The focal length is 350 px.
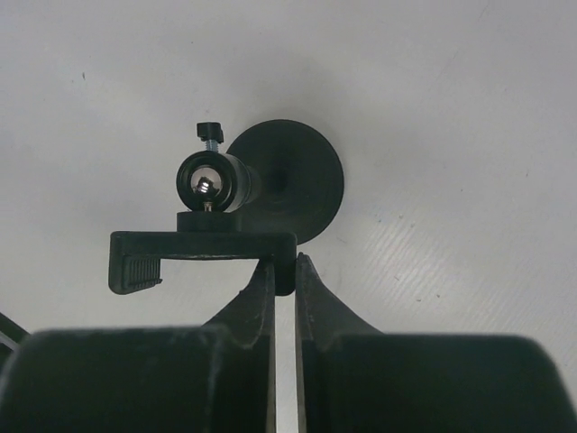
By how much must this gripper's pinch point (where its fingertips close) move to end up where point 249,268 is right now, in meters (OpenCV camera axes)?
(-0.036, 0.027, 0.181)

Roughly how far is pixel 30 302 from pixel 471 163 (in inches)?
18.15

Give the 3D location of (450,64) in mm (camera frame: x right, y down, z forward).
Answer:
(133, -130, 289)

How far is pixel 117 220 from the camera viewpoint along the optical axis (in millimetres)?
350

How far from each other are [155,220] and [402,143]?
241 millimetres

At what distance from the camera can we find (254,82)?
316mm

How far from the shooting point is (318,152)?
30.6 cm

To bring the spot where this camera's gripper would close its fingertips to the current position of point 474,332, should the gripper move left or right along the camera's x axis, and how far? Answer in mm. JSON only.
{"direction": "right", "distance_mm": 19}

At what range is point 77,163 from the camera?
35.2cm

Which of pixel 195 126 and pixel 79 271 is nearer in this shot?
pixel 195 126

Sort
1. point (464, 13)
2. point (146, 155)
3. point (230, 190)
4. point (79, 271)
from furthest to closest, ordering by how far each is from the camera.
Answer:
point (79, 271), point (146, 155), point (464, 13), point (230, 190)

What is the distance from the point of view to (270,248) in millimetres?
134

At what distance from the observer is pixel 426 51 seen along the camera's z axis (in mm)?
291

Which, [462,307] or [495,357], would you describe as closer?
[495,357]

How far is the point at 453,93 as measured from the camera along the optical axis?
0.29m

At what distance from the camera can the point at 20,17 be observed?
0.35 metres

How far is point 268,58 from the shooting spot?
0.31 metres

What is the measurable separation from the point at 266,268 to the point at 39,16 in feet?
1.29

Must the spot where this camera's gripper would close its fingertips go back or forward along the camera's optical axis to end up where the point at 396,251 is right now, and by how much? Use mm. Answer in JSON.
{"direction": "forward", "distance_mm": 158}

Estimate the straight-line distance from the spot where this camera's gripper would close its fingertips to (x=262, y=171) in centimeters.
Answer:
17.6

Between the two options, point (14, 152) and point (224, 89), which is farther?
point (14, 152)

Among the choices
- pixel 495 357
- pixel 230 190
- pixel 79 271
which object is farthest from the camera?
pixel 79 271

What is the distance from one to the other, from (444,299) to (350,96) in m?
0.19

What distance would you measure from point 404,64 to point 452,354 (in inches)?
12.23

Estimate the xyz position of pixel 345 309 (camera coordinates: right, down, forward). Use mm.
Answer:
(14, 22, 89)

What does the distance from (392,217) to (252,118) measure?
6.02 inches

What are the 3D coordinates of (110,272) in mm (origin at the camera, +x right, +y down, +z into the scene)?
(-68, 19, 132)
